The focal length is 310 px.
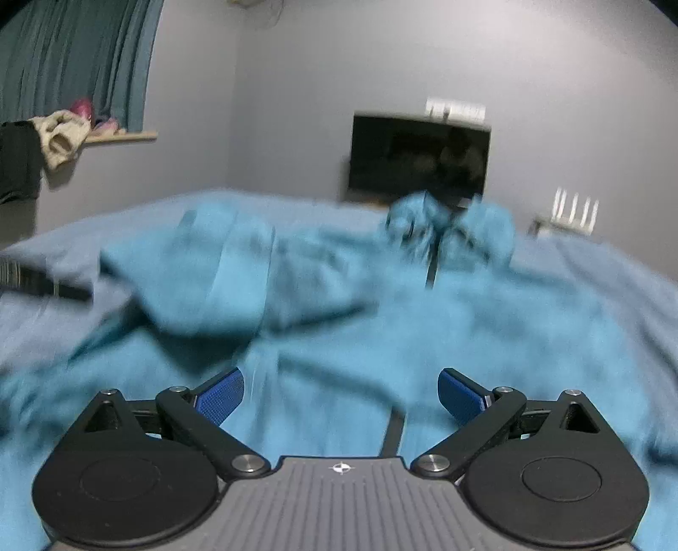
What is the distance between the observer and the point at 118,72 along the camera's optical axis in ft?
4.139

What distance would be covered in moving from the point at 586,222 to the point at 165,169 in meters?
2.705

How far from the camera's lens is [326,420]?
241 mm

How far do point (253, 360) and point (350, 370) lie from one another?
0.296 ft

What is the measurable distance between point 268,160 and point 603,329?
2.224 meters

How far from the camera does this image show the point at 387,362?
12.16 inches

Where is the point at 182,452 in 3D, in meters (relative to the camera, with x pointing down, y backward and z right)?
(0.033, -0.055, -0.033)

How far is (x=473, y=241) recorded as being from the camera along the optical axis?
21.53 inches

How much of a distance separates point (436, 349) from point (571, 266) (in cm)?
55.5

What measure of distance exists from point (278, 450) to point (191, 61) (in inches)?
98.39

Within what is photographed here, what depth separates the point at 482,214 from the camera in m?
0.596

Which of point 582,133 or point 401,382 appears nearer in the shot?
point 401,382

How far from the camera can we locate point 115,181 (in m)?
1.470

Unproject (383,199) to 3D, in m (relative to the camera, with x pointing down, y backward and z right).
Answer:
(-0.573, -1.798, 0.257)

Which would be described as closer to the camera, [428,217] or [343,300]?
[343,300]

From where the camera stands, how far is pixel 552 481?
4.2 centimetres

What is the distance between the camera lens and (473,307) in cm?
42.2

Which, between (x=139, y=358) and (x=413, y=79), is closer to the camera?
(x=139, y=358)

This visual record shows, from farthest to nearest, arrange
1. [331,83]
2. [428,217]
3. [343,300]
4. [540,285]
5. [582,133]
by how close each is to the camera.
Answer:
[331,83]
[582,133]
[428,217]
[540,285]
[343,300]

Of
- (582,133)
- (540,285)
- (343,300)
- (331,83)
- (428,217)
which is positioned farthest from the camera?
(331,83)

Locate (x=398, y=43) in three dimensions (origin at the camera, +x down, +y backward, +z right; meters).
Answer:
(-1.604, -1.490, 0.366)

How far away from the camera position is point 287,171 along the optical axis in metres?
2.057

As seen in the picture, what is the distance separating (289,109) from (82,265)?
196.4 centimetres
